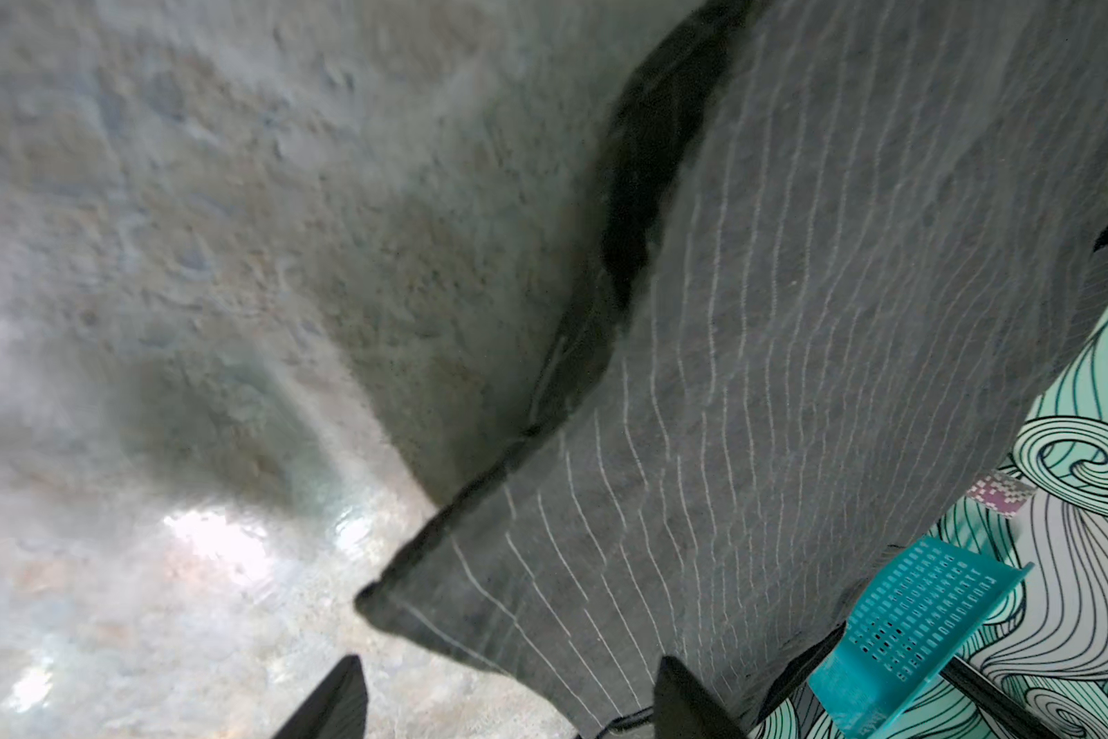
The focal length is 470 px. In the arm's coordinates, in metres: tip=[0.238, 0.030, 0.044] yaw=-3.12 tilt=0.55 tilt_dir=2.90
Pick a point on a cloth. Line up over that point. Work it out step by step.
Cloth: at (875, 285)
Going straight down, the gripper lands at: (468, 615)
Gap right in the picture ≈ 0.175 m
Gap up in the picture ≈ 0.035 m
Picture right, in the arm's axes = (cos(yaw), sin(yaw)) = (cos(-3.12), sin(-3.12)) = (-1.000, -0.022)
Picture up, in the arm's axes = (-sin(yaw), cos(yaw)) = (0.022, -1.000)
Move = gap right * picture right + gap up * picture up = 0.175 * (-1.000, -0.022) + 0.035 * (0.022, -1.000) = (-0.174, -0.039) m
Target = tip + move = (0.238, 0.030) + (-0.174, -0.039) = (0.064, -0.009) m
Length of the move = sqrt((-0.174)^2 + (-0.039)^2) = 0.178 m
Lined up before moving (within 0.02 m)? 0.178 >= 0.02, so no
